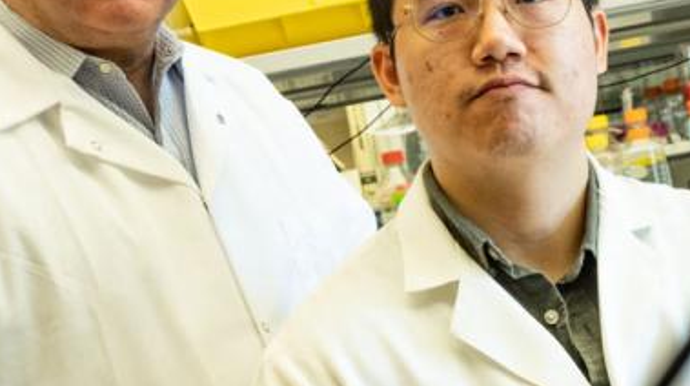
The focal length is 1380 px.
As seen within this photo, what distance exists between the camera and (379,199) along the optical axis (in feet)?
8.49

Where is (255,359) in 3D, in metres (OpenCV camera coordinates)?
(-0.10, 0.18, 1.50)

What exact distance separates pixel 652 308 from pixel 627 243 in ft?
0.26

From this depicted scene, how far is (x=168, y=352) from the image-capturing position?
148cm

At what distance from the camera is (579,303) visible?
1.37 m

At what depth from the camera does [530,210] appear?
1.36m

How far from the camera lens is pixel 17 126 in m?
1.58

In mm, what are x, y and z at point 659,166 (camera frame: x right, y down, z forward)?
(604, -50, 2624)

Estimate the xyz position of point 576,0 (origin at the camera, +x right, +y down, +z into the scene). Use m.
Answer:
(0.24, -0.20, 1.39)

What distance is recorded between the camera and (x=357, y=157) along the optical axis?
2897 mm

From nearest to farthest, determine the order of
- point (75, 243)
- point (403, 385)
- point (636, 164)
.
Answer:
point (403, 385) < point (75, 243) < point (636, 164)

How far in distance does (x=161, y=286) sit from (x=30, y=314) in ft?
0.47

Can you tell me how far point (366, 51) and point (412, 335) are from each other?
0.91 metres

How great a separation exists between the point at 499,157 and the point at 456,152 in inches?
1.8

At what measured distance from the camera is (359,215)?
1.77m

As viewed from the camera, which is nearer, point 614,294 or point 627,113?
point 614,294

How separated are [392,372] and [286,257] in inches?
14.2

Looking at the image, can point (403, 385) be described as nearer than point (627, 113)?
Yes

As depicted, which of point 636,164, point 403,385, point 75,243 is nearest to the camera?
point 403,385

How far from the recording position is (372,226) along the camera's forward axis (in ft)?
5.89

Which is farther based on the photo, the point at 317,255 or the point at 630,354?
the point at 317,255

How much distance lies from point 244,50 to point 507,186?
2.95ft

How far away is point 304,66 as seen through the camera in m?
2.14
